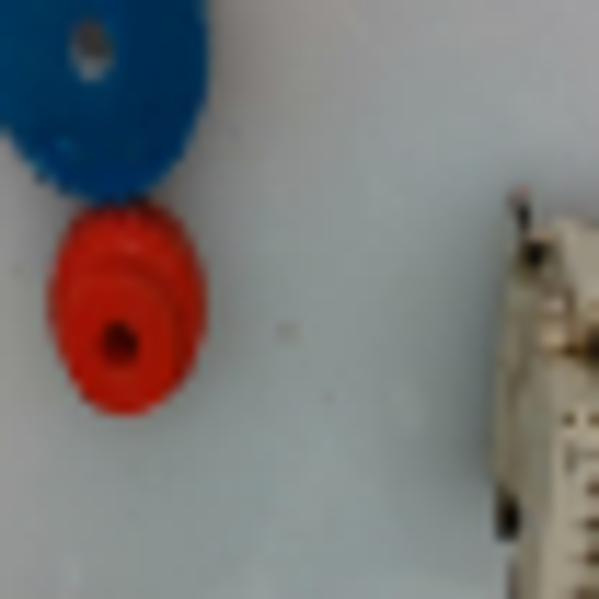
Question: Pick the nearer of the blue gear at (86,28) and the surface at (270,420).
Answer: the blue gear at (86,28)

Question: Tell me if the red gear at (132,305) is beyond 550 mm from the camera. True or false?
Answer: false

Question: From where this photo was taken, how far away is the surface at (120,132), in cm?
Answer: 26.3 cm

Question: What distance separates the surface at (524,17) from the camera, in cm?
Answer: 25.8 cm

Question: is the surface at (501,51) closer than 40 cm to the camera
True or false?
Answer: true

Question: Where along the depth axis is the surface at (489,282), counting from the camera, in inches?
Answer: 11.3 in

